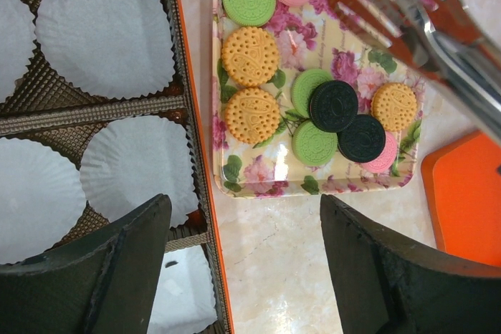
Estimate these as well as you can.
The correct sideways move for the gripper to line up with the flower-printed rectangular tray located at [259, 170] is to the right.
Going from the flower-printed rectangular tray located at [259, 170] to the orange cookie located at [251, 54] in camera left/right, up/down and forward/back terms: 0.8 cm left, 9.7 cm up and 3.3 cm back.
